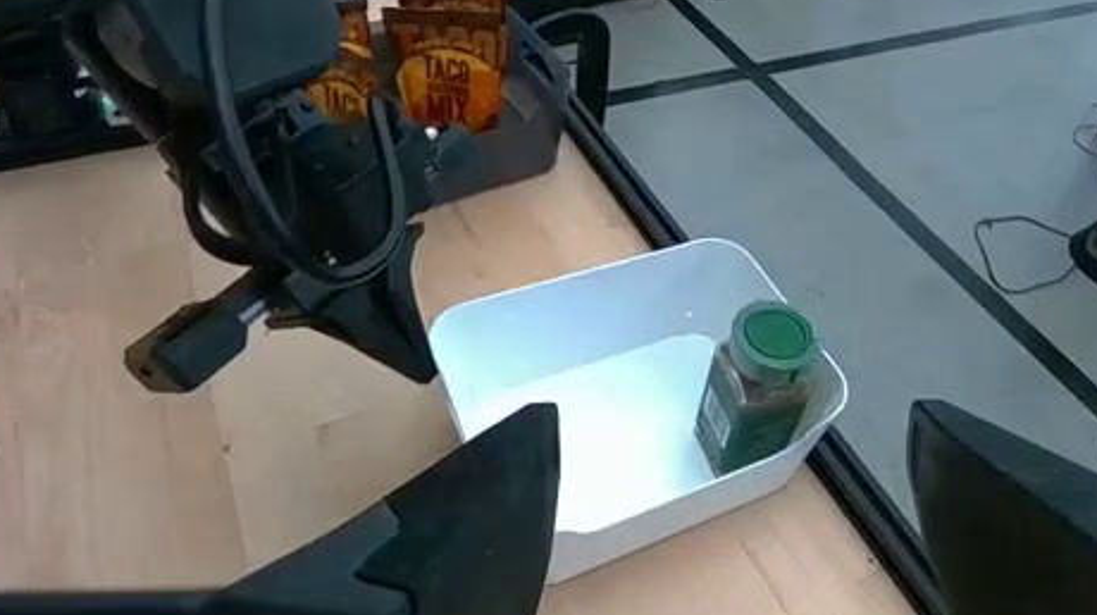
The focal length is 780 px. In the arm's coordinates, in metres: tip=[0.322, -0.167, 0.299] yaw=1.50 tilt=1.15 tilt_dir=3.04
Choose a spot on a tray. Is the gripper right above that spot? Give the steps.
Tray: pixel (604, 430)
Where the gripper would land: below the picture
Offset right in the picture ≈ -0.019 m
Offset up in the picture ≈ 0.210 m
Picture right, in the arm's axes = (cos(yaw), sin(yaw)) = (cos(1.50), sin(1.50)) = (0.071, 0.997)
Picture up, in the arm's axes = (-sin(yaw), cos(yaw)) = (-0.997, 0.071)
Move = offset right * picture right + offset up * picture up = -0.019 * (0.071, 0.997) + 0.210 * (-0.997, 0.071) = (-0.211, -0.004) m
Goal = tip + move = (0.322, -0.167) + (-0.211, -0.004) = (0.111, -0.171) m
Distance to move = sqrt((-0.211)^2 + (-0.004)^2) = 0.211 m
Lined up (within 0.02 m)? 0.211 >= 0.02, so no
